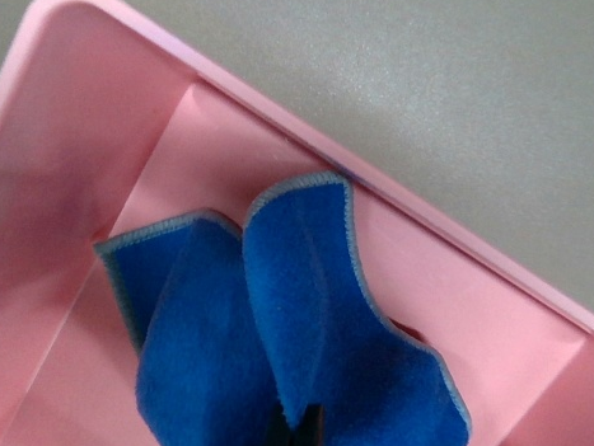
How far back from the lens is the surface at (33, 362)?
24.5 centimeters
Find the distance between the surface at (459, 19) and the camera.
20.4 centimeters
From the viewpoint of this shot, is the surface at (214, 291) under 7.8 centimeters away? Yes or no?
no
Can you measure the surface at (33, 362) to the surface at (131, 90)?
15.1 centimeters
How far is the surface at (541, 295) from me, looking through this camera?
12.5 centimeters
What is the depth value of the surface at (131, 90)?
17.7 centimeters
